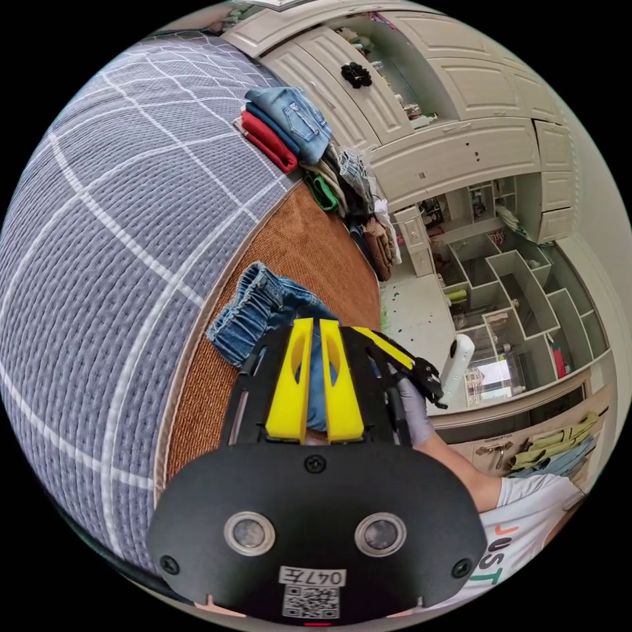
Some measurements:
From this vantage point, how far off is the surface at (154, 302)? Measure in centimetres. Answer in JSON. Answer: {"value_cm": 17.5}
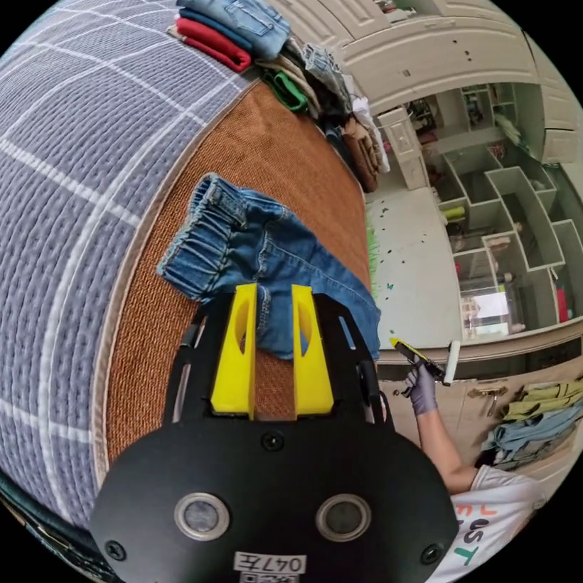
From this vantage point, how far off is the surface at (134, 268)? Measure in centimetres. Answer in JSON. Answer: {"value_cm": 17.8}
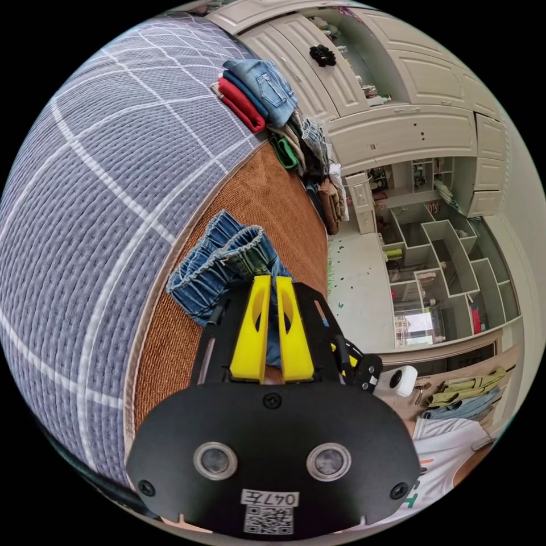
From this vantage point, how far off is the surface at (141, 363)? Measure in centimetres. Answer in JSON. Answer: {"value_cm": 14.4}
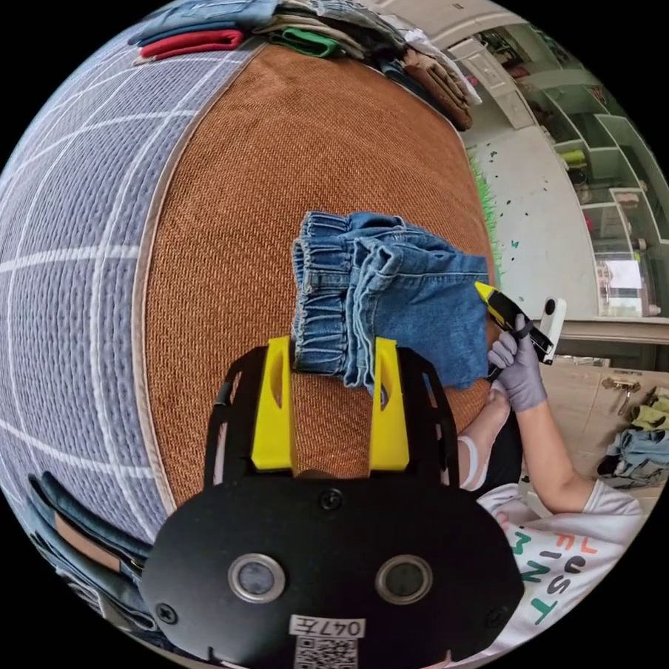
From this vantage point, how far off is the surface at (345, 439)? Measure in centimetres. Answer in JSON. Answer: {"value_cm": 26.5}
